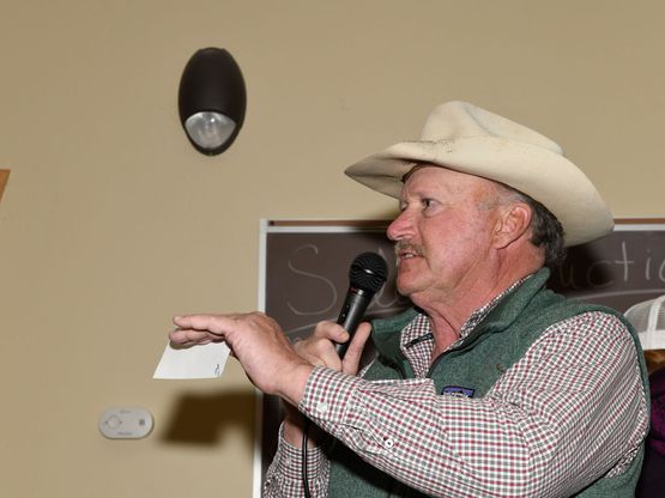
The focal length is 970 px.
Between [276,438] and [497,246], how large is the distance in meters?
1.07

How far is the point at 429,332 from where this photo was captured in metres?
2.09

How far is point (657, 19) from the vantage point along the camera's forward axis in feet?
9.73

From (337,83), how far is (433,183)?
3.69 feet

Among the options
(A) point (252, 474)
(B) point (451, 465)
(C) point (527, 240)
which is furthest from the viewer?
(A) point (252, 474)

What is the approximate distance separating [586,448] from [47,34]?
2.32 meters

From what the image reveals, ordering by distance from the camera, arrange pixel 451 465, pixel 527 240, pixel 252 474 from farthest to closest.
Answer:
pixel 252 474
pixel 527 240
pixel 451 465

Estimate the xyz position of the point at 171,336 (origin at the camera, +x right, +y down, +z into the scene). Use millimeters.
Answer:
(-268, 147, 1616)

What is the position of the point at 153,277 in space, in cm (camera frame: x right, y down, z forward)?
(-53, 8, 289)

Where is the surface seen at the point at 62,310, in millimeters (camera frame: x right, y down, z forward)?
(-806, 185, 2894)

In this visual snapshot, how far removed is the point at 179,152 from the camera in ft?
9.75

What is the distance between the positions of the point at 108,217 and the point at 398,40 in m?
1.05

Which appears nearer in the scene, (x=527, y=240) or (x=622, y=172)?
(x=527, y=240)

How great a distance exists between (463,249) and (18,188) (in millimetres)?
1657

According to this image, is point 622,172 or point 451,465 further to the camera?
point 622,172

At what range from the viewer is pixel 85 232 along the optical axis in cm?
294

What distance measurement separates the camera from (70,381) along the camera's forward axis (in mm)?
2846

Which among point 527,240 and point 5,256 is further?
point 5,256

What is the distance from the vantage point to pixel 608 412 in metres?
1.54

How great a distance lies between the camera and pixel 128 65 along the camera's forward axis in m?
3.05

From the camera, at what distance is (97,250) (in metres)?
2.92

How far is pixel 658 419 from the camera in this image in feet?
6.60

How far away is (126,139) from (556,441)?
197 cm
